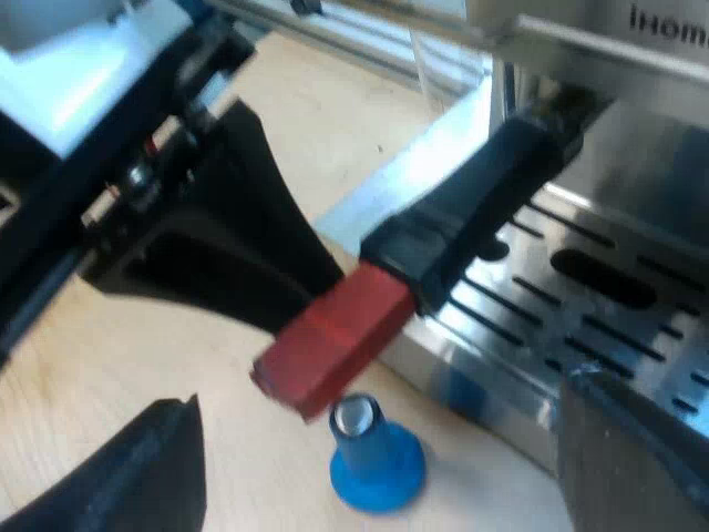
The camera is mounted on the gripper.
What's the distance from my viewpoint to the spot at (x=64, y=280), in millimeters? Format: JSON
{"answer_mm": 161}

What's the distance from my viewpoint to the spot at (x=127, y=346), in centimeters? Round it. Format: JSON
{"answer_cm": 46}

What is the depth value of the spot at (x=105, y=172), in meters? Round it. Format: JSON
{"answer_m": 0.17}

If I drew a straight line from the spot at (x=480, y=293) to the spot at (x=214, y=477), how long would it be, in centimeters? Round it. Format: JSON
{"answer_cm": 18}

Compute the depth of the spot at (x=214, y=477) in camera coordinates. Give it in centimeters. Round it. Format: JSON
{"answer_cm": 38}

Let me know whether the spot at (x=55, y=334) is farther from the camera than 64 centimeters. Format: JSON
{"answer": false}

